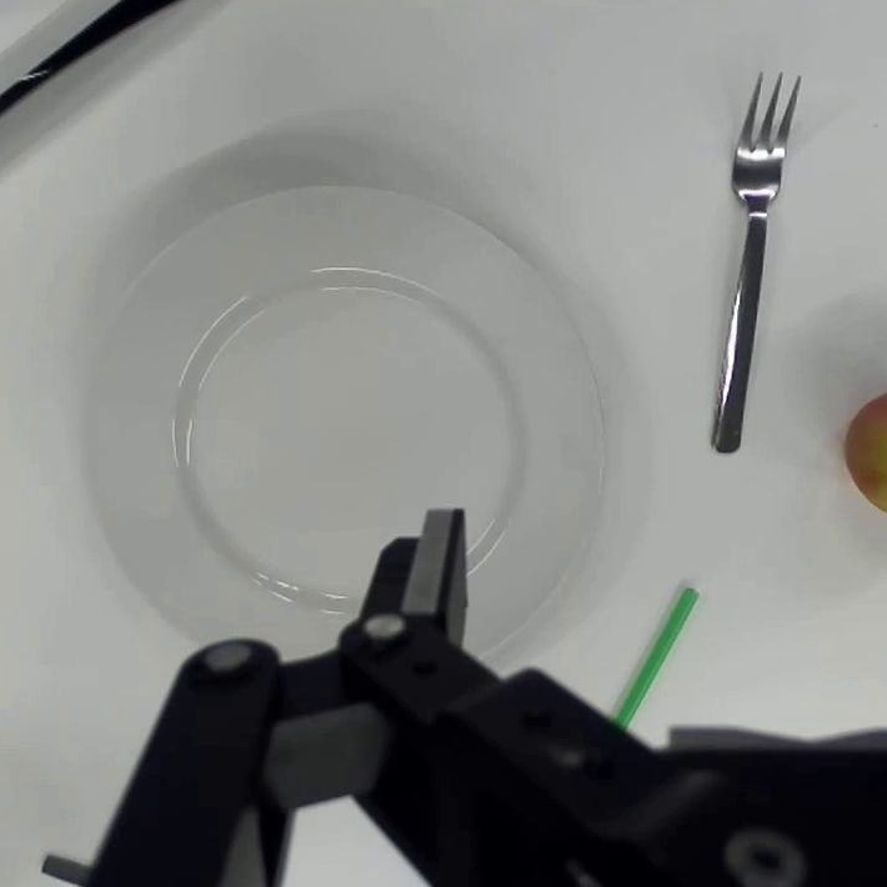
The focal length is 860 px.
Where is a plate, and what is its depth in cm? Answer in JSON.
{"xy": [341, 379], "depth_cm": 43.2}
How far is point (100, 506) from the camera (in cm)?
42.2
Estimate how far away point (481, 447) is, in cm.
44.2
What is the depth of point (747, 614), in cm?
48.2
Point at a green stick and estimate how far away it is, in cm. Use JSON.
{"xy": [635, 695], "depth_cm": 48.5}
